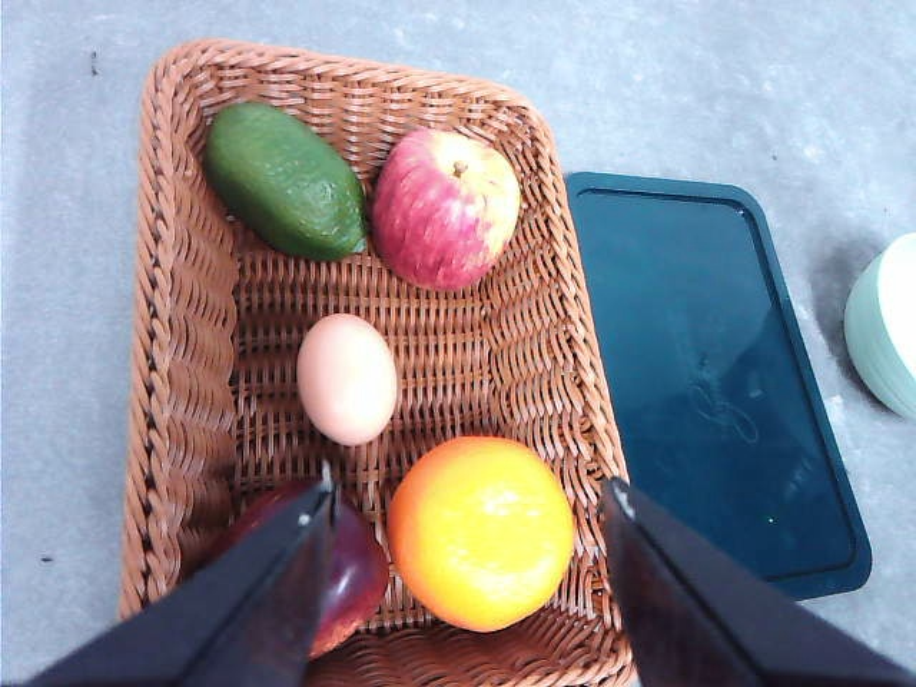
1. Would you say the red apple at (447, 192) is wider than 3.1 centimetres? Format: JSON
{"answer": true}
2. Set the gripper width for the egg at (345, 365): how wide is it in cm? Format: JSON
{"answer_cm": 4.2}
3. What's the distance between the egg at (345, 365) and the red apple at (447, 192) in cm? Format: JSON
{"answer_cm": 8.9}
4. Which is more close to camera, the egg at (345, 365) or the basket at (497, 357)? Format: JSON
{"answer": "egg"}
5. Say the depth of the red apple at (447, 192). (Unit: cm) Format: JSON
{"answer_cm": 29.1}
